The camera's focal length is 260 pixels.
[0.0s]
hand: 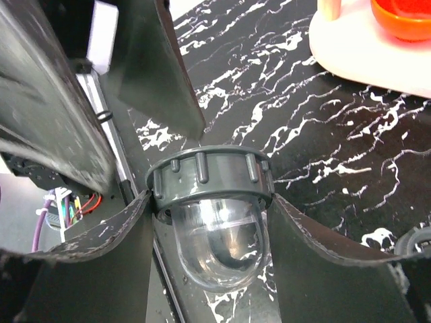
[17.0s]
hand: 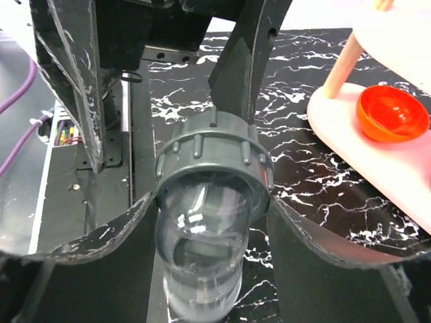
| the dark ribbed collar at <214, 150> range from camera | 0.119 m |
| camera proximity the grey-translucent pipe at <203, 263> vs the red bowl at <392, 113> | The grey-translucent pipe |
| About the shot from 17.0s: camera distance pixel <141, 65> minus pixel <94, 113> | 0.434 m |
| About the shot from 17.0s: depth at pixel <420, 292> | 0.044 m |
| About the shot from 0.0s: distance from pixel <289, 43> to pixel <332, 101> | 0.135 m |
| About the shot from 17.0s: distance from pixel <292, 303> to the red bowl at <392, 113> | 0.454 m |
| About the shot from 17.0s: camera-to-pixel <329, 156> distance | 0.467 m |
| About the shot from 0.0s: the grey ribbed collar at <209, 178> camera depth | 0.111 m |
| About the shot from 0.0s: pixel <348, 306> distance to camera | 0.063 m |
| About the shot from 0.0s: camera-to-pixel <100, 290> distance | 0.070 m |
